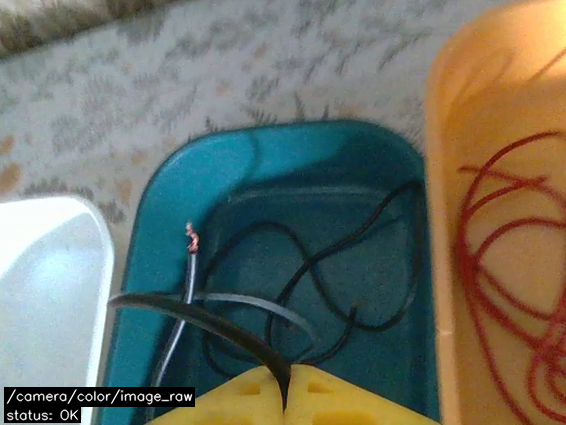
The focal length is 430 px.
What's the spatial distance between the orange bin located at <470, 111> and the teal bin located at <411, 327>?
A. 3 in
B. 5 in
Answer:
B. 5 in
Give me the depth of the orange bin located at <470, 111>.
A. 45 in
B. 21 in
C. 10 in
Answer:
C. 10 in
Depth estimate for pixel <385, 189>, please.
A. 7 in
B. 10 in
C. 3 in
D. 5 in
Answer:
B. 10 in
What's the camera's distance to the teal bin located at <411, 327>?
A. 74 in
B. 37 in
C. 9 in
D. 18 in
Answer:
C. 9 in
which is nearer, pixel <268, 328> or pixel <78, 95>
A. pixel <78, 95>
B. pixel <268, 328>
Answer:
B. pixel <268, 328>
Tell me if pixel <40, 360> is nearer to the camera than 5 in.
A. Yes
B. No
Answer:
B. No
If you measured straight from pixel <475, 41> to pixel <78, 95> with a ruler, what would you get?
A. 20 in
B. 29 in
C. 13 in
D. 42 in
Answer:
C. 13 in
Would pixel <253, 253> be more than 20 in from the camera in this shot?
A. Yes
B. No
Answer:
B. No
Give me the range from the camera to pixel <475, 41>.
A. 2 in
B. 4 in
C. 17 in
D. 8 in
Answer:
D. 8 in
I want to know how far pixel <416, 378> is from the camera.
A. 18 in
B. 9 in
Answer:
B. 9 in
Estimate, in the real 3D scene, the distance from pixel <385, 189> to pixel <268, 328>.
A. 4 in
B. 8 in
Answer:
A. 4 in
